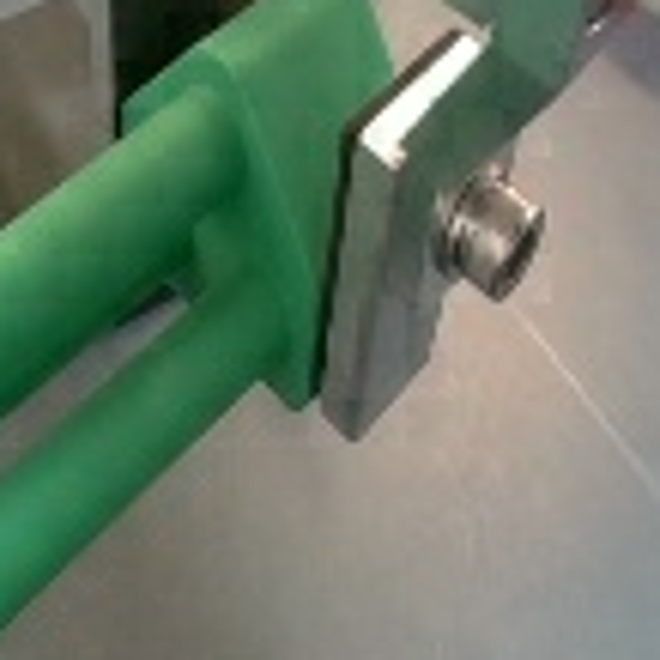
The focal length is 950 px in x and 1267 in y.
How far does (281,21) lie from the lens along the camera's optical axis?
0.13 meters

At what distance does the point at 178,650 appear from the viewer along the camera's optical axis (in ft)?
0.74

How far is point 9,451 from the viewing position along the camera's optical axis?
251mm

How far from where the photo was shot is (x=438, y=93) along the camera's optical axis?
113mm

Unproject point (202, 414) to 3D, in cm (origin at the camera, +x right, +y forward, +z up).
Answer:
(-1.7, 12.4, -0.8)

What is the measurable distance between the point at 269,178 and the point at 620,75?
0.866 feet

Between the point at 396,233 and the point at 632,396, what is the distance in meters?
0.18

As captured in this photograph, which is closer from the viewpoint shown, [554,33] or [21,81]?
[554,33]

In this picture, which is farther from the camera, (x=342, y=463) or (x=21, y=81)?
(x=21, y=81)

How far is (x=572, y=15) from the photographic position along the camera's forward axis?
0.11 meters

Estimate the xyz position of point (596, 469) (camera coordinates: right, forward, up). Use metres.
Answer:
(0.070, 0.265, -0.029)

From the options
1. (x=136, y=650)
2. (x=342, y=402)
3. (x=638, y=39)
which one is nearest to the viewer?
(x=342, y=402)

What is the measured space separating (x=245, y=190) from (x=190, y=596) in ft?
0.41

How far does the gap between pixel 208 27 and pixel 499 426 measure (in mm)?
148

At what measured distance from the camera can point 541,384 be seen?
28.0 cm

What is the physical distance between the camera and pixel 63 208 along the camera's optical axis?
113 mm

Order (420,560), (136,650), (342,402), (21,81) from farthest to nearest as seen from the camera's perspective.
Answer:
(21,81) → (420,560) → (136,650) → (342,402)

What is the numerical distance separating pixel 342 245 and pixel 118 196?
2.8 cm

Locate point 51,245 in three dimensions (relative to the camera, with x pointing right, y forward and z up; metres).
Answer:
(-0.033, 0.110, 0.008)

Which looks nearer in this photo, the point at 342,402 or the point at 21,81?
the point at 342,402

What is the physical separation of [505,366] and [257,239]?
0.543 feet

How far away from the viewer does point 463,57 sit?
4.50 inches

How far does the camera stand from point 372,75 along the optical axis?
0.14m
